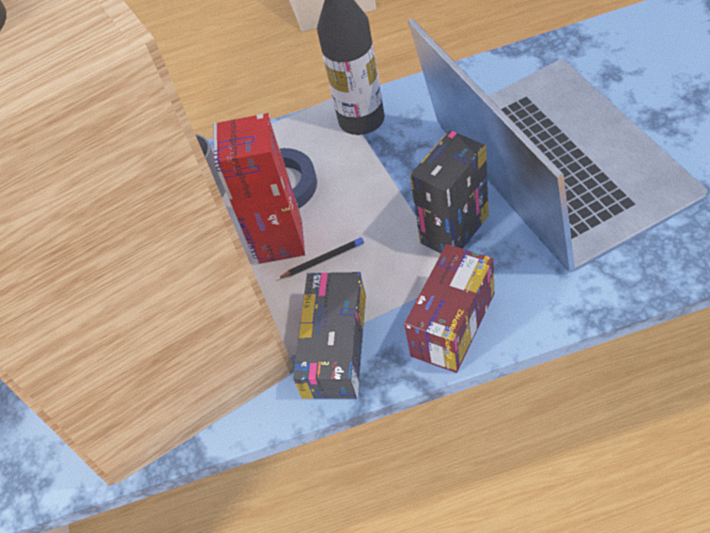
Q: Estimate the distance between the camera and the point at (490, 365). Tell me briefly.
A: Roughly 43 inches from the viewpoint.
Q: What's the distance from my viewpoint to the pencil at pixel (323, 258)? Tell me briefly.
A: About 48 inches.
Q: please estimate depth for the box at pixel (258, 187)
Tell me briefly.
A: Estimated at 44 inches.
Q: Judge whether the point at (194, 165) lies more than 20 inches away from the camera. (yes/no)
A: yes
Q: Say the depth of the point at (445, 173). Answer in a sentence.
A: I'd say 43 inches.
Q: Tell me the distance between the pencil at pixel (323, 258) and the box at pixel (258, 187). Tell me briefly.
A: roughly 6 inches
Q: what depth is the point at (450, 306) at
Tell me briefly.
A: Roughly 42 inches from the viewpoint.
